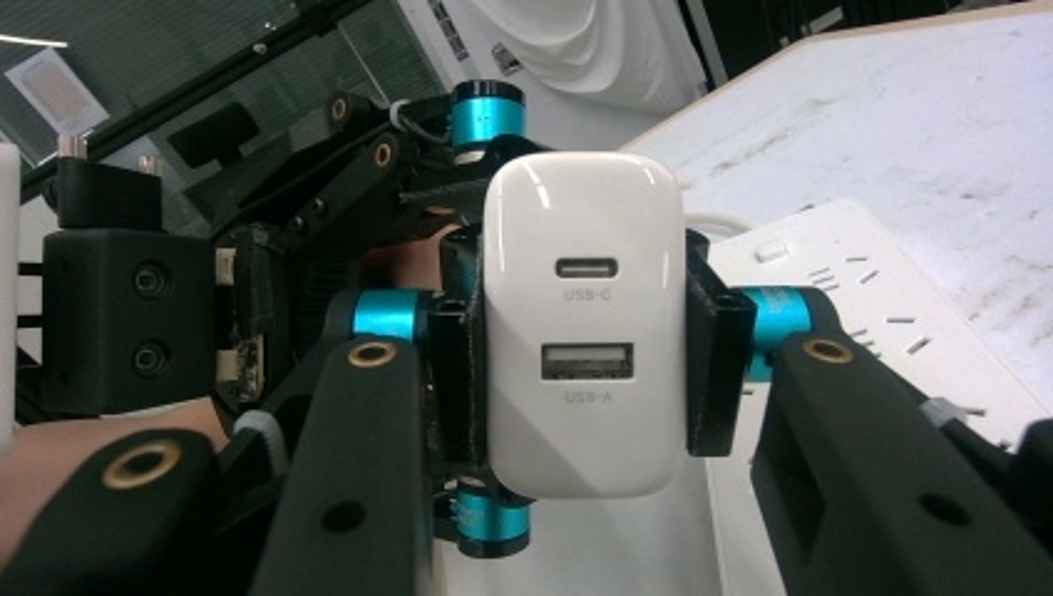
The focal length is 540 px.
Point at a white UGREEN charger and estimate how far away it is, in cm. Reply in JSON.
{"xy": [582, 217], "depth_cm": 8.6}
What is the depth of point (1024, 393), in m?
0.138
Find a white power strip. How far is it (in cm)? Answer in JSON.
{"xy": [828, 249], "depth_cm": 22.6}
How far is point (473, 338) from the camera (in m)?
0.084
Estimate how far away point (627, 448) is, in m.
0.088
